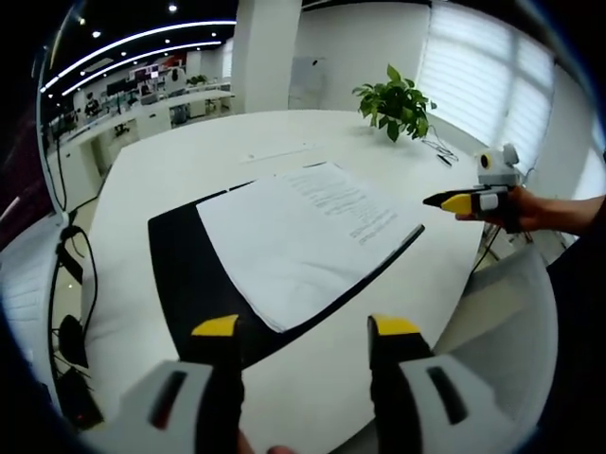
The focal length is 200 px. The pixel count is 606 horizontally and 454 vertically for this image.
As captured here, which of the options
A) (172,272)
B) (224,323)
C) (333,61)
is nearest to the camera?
(224,323)

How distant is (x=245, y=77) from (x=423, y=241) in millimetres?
2855

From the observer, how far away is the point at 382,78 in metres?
1.963

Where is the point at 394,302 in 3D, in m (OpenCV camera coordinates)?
(0.130, 0.110, 0.257)

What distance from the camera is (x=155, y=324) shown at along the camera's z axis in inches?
7.21

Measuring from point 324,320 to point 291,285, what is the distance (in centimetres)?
6.4

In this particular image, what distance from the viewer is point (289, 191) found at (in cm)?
40.9

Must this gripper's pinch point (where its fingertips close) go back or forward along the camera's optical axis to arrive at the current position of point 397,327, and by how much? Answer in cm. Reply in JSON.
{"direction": "back", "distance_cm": 3.0}

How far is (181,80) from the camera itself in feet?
8.847

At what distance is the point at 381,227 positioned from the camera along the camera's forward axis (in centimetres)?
35.7

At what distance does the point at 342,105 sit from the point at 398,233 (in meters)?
2.998

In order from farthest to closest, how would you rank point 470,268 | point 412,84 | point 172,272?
point 412,84 > point 470,268 > point 172,272

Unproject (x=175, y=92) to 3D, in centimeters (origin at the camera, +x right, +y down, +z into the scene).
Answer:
(-267.7, -278.8, 276.0)

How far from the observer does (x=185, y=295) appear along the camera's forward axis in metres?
0.225

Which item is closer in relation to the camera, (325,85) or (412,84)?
(412,84)

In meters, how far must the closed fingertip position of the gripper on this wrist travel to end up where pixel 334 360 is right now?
0.128

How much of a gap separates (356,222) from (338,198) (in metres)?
0.078

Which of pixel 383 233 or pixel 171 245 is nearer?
pixel 171 245

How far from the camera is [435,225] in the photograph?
403 millimetres

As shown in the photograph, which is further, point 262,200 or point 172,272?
point 262,200

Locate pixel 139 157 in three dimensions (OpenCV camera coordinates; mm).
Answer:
(-614, -258, 517)

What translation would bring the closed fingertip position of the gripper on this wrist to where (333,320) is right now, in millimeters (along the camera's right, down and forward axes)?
(33, 60, 117)

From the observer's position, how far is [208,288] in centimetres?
24.0

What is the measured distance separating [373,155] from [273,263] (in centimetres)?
57.3

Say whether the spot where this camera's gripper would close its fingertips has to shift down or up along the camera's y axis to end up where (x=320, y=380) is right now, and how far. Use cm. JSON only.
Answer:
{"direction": "down", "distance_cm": 11.3}

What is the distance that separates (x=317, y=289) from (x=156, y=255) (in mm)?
262

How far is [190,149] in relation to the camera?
55.6 cm
